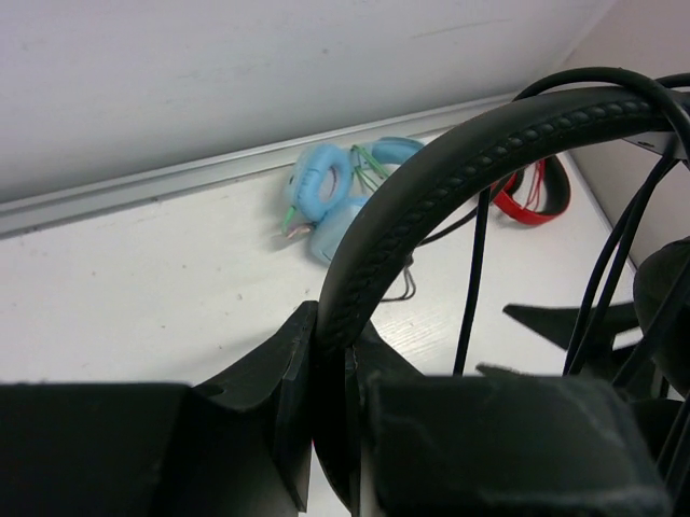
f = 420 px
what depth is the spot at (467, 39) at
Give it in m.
About 0.630 m.
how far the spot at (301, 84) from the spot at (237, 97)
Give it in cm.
About 9.0 cm.
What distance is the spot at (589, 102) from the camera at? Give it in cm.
About 9.2 cm.
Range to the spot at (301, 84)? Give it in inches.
About 22.8 in.
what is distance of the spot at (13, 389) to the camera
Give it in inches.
About 1.4 in.
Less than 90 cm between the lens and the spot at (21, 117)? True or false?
True.
